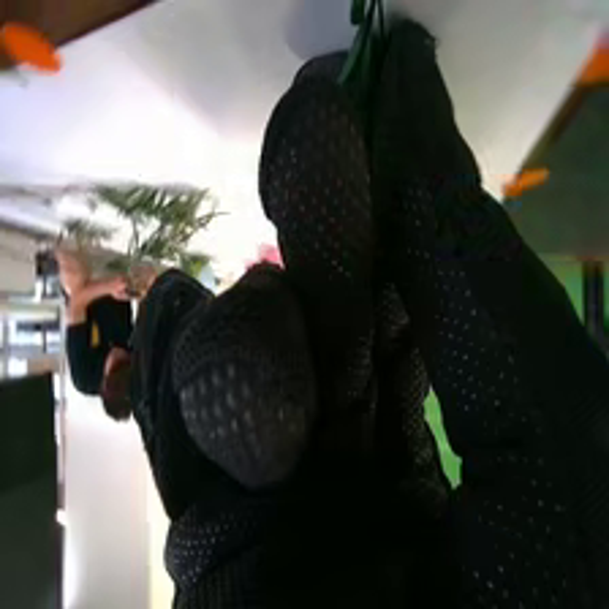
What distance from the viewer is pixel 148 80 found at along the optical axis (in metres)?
0.097

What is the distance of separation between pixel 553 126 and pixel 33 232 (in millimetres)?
289

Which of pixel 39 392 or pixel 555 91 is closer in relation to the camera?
pixel 555 91

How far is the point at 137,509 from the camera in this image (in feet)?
9.493

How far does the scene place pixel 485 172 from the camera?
15.9 cm

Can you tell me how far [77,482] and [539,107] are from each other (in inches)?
154.10

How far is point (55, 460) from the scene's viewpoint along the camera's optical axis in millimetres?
787

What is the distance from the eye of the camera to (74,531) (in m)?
3.022

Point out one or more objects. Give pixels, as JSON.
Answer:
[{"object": "green stem", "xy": [362, 47]}]

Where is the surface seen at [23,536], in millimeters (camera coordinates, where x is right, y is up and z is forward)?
(-669, -310, 719)

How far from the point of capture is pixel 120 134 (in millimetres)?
120

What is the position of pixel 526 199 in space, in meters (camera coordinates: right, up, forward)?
(0.135, 0.036, 0.188)

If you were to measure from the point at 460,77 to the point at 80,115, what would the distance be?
0.135 metres

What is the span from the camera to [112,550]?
115.18 inches

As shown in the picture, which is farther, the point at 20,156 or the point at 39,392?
the point at 39,392

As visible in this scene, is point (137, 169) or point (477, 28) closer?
point (477, 28)

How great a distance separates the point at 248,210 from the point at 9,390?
2.795ft

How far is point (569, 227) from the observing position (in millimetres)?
244
